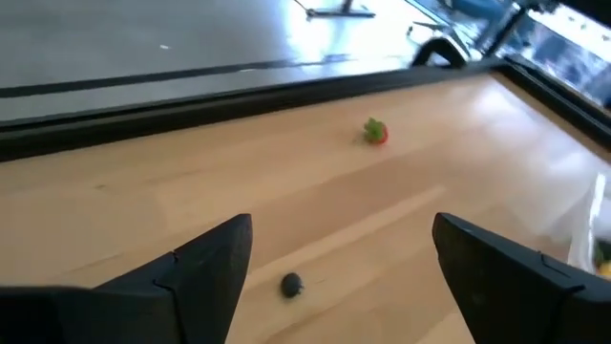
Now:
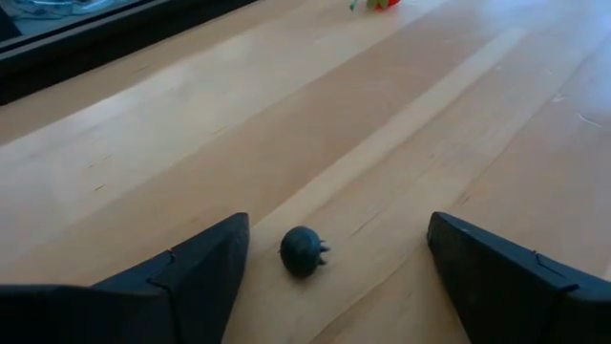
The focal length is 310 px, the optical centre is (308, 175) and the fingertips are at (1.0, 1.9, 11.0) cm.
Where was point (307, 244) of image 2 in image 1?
[295, 281]
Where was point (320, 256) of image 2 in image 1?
[299, 290]
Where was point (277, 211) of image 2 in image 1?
[280, 260]
